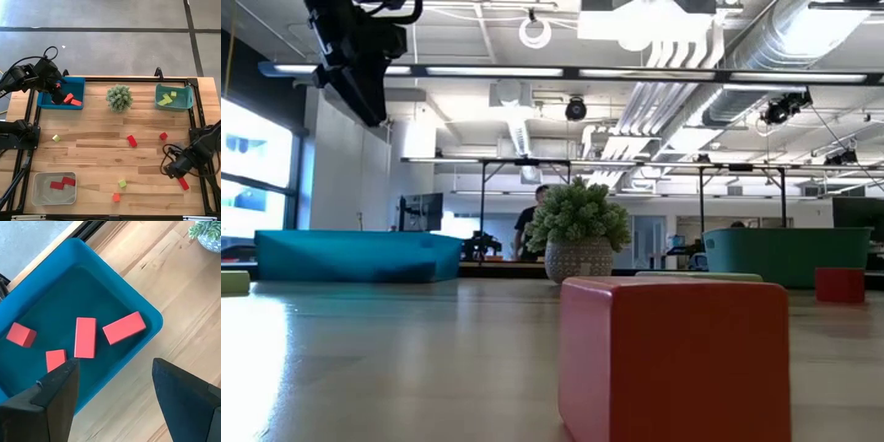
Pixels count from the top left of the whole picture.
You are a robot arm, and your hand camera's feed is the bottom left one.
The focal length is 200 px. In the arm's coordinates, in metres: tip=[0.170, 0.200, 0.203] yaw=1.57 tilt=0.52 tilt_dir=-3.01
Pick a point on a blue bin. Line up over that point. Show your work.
Blue bin: at (113, 274)
Where the gripper would land: (118, 367)
Error right in the picture ≈ -0.005 m
Error up in the picture ≈ 0.130 m
Picture right, in the arm's axes = (cos(yaw), sin(yaw)) = (cos(1.57), sin(1.57)) = (0.001, 1.000)
Picture up, in the arm's axes = (-sin(yaw), cos(yaw)) = (-1.000, 0.001)
Move = error right × picture right + error up × picture up = -0.005 × (0.001, 1.000) + 0.130 × (-1.000, 0.001) = (-0.130, -0.005) m
Target = tip + move = (0.170, 0.200) + (-0.130, -0.005) = (0.040, 0.195) m
Distance to move = √((-0.130)² + (-0.005)²) = 0.130 m
Lined up before moving (within 0.02 m)? 0.130 ≥ 0.02, so no
